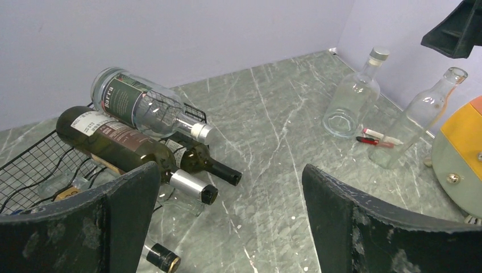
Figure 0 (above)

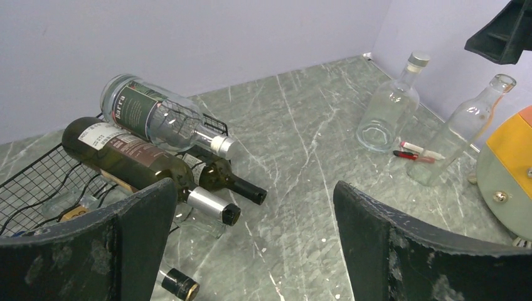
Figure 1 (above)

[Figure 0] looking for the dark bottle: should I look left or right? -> Left
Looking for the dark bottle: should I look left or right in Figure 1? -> Left
